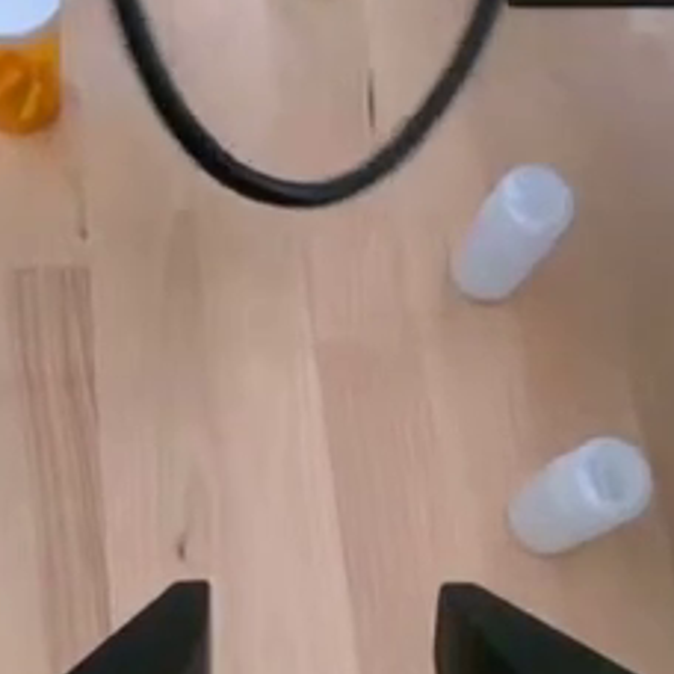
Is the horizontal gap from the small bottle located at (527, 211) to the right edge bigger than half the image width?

no

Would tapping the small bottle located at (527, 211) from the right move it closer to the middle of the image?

yes

